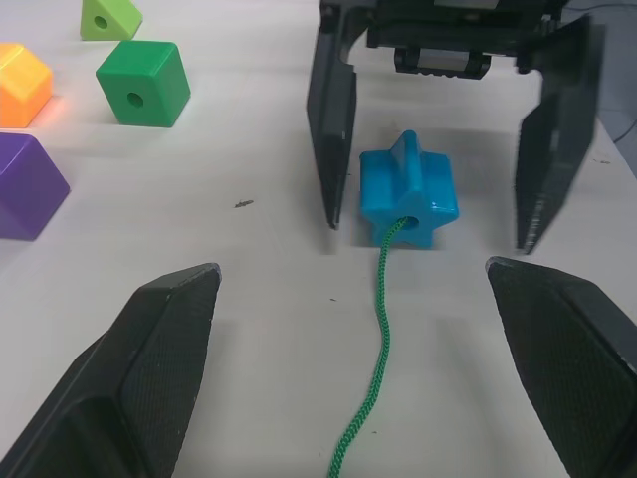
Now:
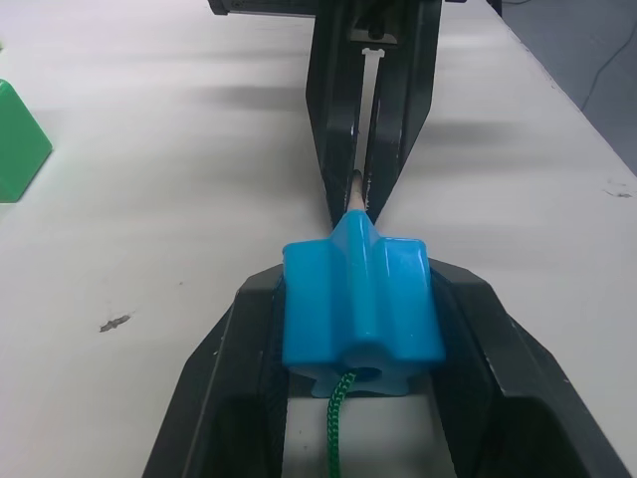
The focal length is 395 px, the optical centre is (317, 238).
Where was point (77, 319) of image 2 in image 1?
[219, 199]
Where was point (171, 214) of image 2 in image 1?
[277, 144]
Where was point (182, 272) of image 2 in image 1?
[286, 179]
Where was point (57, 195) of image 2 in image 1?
[196, 126]
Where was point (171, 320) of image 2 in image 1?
[280, 205]
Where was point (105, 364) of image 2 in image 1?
[239, 225]
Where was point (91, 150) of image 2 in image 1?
[216, 98]
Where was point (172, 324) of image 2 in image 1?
[280, 207]
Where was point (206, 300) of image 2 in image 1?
[302, 196]
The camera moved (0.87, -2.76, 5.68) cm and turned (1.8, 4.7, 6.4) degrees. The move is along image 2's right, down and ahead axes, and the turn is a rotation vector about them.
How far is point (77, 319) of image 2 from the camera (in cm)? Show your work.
Match in image 1: (219, 199)
Lens distortion: small
With the camera's turn undone = (219, 199) rotated by (-1.8, -4.7, -6.4) degrees = (181, 224)
Shift in x = 181 − 77 = 104 px
Pixels from centre = 181 − 317 = -136 px
Depth = (focal length × move right − pixels from centre × move ahead) / shift = (395 × 0.87 − (-136) × 5.68) / 104 = (343.65 − (-772.48)) / 104 = 1116.13 / 104 = 10.7 cm
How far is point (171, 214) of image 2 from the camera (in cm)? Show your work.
Match in image 1: (277, 144)
Lens distortion: small
With the camera's turn undone = (277, 144) rotated by (-1.8, -4.7, -6.4) degrees = (235, 163)
Shift in x = 235 − 171 = 64 px
Pixels from centre = 235 − 317 = -82 px
Depth = (focal length × move right − pixels from centre × move ahead) / shift = (395 × 0.87 − (-82) × 5.68) / 64 = (343.65 − (-465.76)) / 64 = 809.41 / 64 = 12.6 cm
